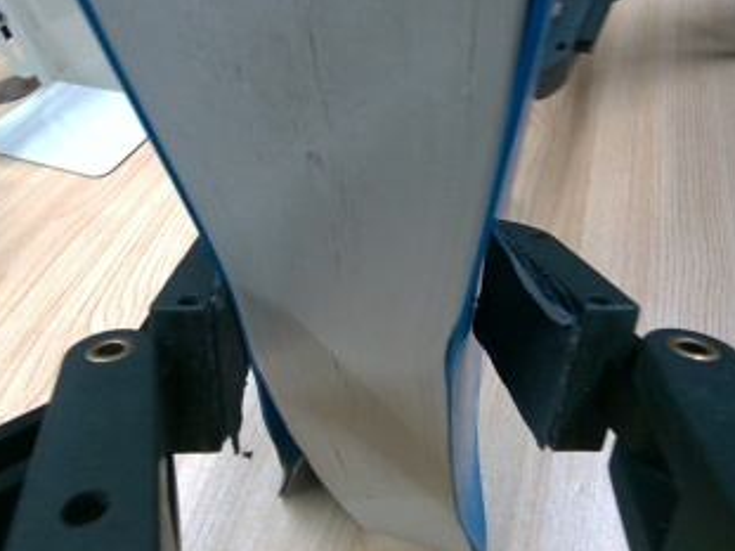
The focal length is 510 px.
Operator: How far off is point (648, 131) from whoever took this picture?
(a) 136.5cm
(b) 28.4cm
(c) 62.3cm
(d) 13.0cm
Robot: b
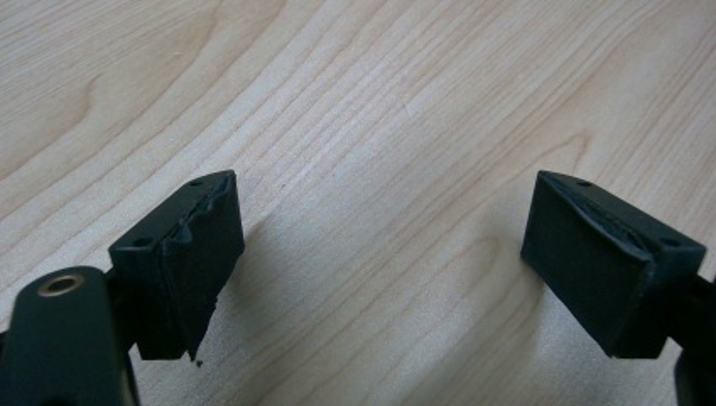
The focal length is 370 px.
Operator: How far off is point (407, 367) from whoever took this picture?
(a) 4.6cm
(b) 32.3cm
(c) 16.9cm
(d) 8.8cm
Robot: d
